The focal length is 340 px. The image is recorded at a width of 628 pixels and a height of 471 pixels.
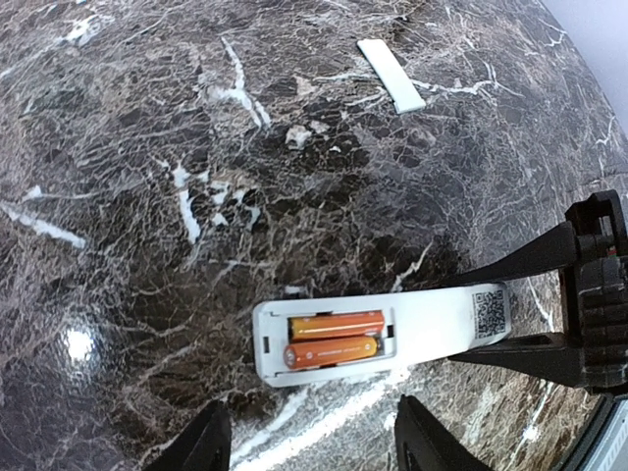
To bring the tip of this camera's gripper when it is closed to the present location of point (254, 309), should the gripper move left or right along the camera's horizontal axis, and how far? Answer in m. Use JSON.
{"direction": "left", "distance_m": 0.024}

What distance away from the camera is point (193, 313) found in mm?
144

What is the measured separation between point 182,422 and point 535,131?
1.170ft

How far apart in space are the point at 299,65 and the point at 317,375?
0.174 meters

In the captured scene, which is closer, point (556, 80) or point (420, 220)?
point (420, 220)

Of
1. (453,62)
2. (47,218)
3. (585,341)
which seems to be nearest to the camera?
(585,341)

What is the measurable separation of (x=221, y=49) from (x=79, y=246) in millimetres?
137

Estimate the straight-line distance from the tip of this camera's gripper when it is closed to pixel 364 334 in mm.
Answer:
57

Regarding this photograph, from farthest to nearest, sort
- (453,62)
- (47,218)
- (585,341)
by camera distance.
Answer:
(453,62)
(47,218)
(585,341)

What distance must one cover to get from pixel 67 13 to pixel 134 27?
0.194ft

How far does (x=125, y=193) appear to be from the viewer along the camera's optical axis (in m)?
0.145

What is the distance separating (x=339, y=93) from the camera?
194mm

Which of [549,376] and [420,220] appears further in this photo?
[420,220]

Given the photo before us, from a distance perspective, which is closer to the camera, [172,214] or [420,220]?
[172,214]

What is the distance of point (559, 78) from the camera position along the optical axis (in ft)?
1.056

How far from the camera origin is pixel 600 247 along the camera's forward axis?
4.55 inches

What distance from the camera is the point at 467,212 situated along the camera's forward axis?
0.673 ft

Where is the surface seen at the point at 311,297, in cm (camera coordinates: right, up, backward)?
(0.3, -3.0, -16.2)

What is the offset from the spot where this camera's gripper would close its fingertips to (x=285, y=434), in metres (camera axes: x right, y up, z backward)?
(-0.012, -0.041, -0.050)

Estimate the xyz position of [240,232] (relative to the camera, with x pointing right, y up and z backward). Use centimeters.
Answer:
(-3.1, 0.2, -15.9)

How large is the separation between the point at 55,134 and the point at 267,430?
7.27 inches

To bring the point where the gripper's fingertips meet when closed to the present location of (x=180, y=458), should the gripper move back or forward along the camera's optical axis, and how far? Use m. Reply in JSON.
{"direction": "back", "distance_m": 0.032}

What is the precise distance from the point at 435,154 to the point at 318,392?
0.162m

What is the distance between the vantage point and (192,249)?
0.150 m

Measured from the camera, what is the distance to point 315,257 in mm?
167

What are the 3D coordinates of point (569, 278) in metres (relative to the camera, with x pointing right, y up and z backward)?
(0.148, -0.023, -0.148)

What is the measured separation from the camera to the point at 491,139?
23.2 centimetres
